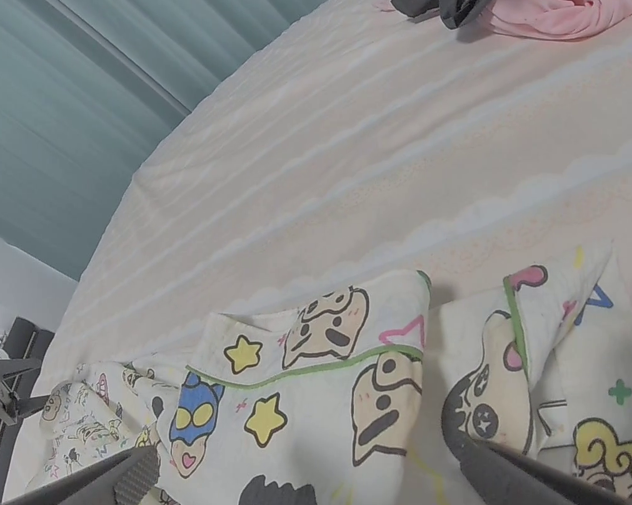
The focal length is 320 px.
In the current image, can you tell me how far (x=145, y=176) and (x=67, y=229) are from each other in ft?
4.102

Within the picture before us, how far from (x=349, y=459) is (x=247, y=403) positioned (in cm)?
7.1

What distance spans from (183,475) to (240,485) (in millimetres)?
52

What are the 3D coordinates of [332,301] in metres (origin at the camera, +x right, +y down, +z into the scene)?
(0.008, 0.023, 0.148)

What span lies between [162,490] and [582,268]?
0.249 m

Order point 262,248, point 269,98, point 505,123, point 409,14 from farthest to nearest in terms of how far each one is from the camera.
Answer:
point 269,98 → point 409,14 → point 262,248 → point 505,123

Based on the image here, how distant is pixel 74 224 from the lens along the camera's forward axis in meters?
1.724

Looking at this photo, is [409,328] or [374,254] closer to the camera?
[409,328]

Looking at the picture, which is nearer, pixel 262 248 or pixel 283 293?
pixel 283 293

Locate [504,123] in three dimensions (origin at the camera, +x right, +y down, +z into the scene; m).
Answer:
(0.113, -0.080, 0.176)

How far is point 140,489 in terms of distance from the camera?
0.073 meters

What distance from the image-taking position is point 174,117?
54.60 inches

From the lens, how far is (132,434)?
8.07 inches

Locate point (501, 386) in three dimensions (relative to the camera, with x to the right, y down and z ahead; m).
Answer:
(0.055, 0.038, 0.082)

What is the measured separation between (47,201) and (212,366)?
2120 mm

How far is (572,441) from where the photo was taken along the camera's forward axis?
0.258 feet

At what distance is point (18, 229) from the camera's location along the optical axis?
1.663 m

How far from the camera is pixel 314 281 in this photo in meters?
0.201

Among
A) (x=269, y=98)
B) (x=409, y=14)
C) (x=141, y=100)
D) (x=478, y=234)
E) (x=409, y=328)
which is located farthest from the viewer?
(x=141, y=100)

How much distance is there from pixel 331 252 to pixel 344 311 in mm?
73

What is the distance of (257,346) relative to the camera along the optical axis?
6.92 inches

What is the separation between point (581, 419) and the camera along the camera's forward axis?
0.267ft

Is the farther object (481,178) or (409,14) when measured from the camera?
(409,14)
